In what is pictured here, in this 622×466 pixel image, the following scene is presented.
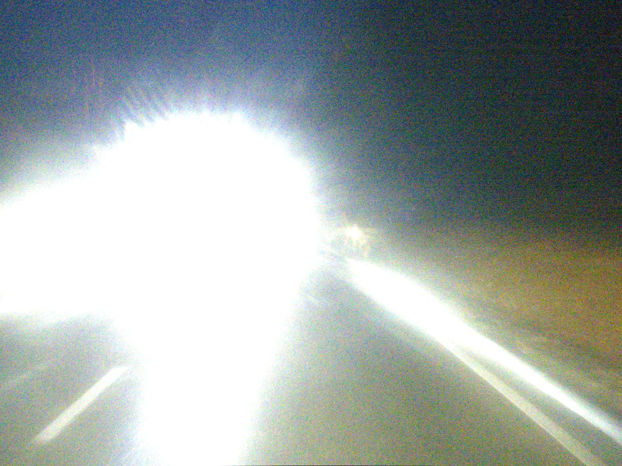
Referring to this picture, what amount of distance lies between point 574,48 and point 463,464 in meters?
30.2

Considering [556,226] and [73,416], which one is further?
[556,226]

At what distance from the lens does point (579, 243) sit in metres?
21.5

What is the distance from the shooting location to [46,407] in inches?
397

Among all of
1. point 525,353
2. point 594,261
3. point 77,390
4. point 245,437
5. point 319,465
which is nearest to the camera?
point 319,465

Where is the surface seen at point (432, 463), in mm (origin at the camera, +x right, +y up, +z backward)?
(749, -1418, -8225)

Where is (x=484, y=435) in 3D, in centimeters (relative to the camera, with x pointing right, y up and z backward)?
(120, -139, -920)

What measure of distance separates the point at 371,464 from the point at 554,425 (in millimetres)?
2159

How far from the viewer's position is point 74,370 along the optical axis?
12.5 metres

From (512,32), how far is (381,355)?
2398 cm

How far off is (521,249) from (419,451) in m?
17.7

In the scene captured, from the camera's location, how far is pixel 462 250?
33992 mm

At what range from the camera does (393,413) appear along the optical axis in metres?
10.1

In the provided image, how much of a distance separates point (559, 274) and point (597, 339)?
494 centimetres

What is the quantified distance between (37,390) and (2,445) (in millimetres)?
2516

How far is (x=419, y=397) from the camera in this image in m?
11.0

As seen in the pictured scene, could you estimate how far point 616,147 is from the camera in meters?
30.2

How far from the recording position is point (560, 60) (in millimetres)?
33178

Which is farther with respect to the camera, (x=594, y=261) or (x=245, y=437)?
(x=594, y=261)

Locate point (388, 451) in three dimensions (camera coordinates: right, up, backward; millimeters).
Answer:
(502, -1399, -8569)

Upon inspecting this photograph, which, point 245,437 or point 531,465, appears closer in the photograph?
point 531,465

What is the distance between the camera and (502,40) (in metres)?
36.7

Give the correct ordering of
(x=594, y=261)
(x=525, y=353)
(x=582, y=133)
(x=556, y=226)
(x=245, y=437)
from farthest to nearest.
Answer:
(x=582, y=133)
(x=556, y=226)
(x=594, y=261)
(x=525, y=353)
(x=245, y=437)
